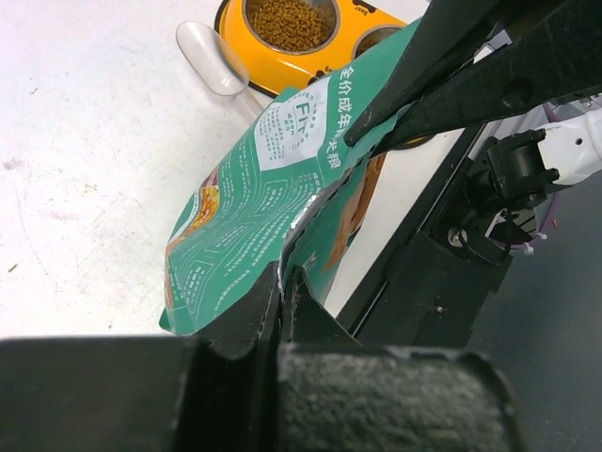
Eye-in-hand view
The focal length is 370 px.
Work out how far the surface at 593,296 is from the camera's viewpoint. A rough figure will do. Somewhere near 56 cm.
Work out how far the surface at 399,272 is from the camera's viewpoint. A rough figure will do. It's 51 cm away.
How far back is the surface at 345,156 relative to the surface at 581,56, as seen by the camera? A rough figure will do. Just about 8 cm.
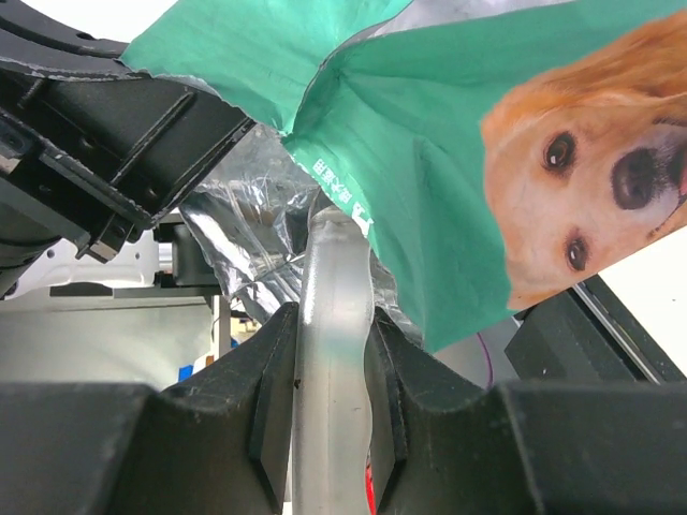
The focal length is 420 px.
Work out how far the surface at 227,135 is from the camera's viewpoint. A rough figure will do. Somewhere near 17 cm.
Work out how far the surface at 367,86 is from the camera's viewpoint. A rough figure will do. It's 14 cm away.
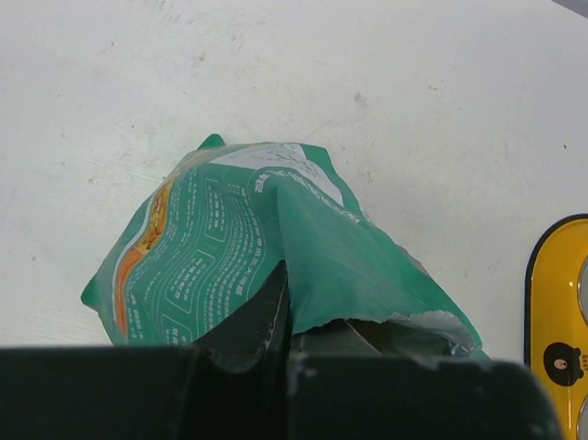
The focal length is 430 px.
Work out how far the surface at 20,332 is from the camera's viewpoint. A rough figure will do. Somewhere near 43 cm.
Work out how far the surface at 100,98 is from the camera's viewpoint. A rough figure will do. It's 47 cm away.
